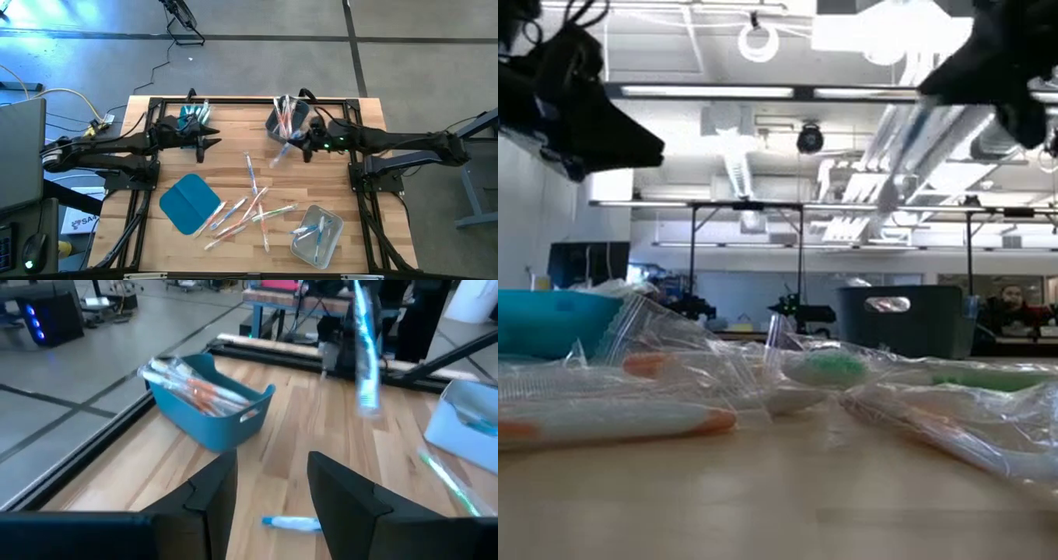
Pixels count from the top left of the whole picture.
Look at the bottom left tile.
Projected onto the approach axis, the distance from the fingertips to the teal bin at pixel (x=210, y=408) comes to 29.3 cm.
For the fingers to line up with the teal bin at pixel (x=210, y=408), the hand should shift 7.6 cm to the left.
